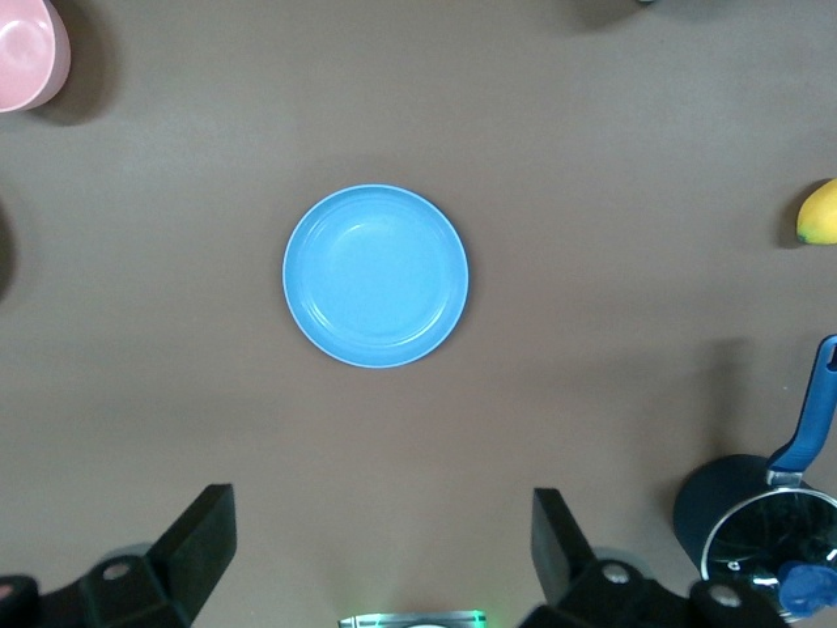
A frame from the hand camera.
Question: Is the blue plate located at (375, 264) narrow enough to fit in a gripper that opens to 40cm? (Y/N)
Answer: Y.

Question: left or right: which way must the pink dish located at (33, 33) shift to be centred horizontally in the frame?
Answer: Right.

Question: in the frame, does the blue plate located at (375, 264) sit left or right of the pink dish located at (33, 33)?
Answer: Right.

Question: Within the camera frame, is the blue plate located at (375, 264) situated up or down from the pink dish located at (33, 33)?
Answer: Down.

